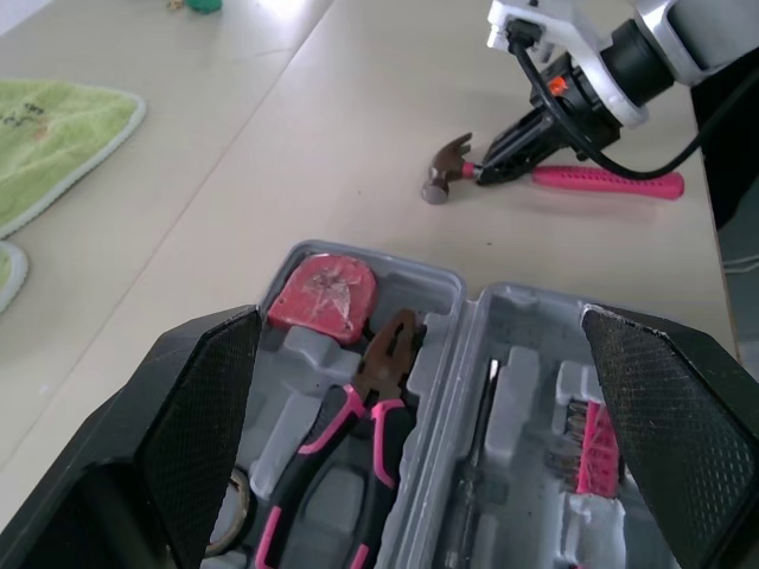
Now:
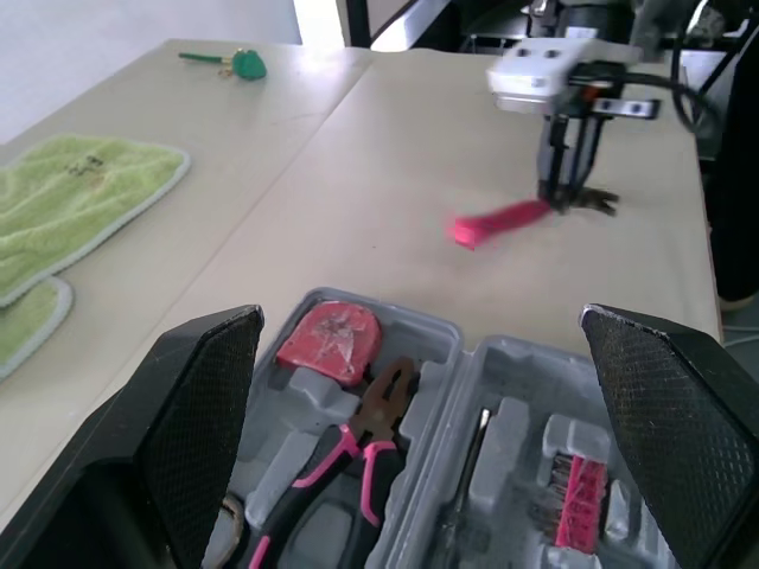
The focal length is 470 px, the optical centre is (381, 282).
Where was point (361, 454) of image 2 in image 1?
[368, 414]
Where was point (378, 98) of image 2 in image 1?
[350, 31]
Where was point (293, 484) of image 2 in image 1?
[299, 450]
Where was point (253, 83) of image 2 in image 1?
[207, 16]
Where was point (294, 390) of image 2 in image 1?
[290, 351]
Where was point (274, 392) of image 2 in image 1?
[269, 355]
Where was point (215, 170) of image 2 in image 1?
[175, 115]
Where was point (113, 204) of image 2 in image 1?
[62, 157]
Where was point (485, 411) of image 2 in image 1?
[494, 362]
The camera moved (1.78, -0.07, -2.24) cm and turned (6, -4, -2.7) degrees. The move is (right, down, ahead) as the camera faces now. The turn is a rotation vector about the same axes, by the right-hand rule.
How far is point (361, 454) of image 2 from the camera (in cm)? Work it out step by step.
In image 1: (368, 414)
Lens distortion: small
Corrected for the turn = (368, 414) rotated by (-6, 4, 2.7) degrees = (393, 469)
Parallax in x = 393 − 361 = 32 px
Pixels from centre = 393 − 381 = 12 px
Depth = (focal length × move right − pixels from centre × move ahead) ÷ parallax = (470 × 1.78 − 12 × (-2.24)) ÷ 32 = (836.6 − (-26.88)) ÷ 32 = 863.48 ÷ 32 = 27.0 cm
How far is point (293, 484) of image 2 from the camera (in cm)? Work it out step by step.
In image 1: (299, 450)
Lens distortion: small
Corrected for the turn = (299, 450) rotated by (-6, 4, 2.7) degrees = (320, 502)
Parallax in x = 320 − 293 = 27 px
Pixels from centre = 320 − 381 = -61 px
Depth = (focal length × move right − pixels from centre × move ahead) ÷ parallax = (470 × 1.78 − (-61) × (-2.24)) ÷ 27 = (836.6 − 136.64) ÷ 27 = 699.96 ÷ 27 = 25.9 cm
